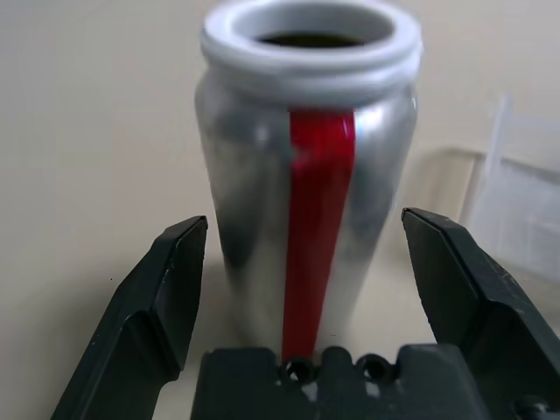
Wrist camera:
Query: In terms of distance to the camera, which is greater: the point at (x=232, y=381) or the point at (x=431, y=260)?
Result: point at (x=431, y=260)
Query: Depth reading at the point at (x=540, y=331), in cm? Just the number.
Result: 7.1
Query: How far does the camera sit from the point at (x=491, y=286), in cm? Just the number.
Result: 8.1
